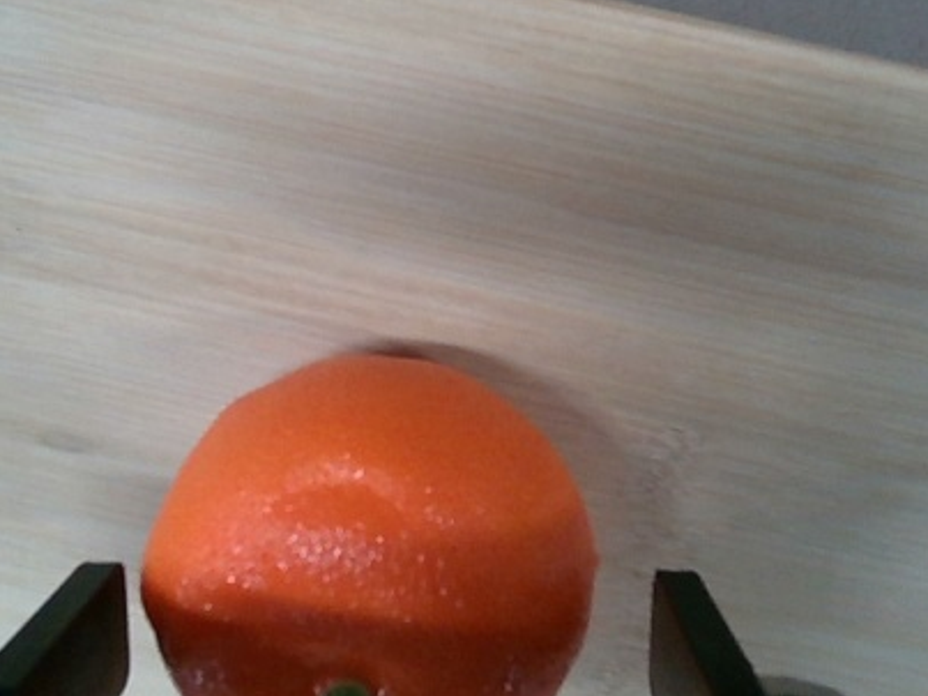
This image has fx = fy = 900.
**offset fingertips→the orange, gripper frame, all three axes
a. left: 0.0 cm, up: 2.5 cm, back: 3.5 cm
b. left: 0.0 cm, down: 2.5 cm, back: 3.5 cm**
a.

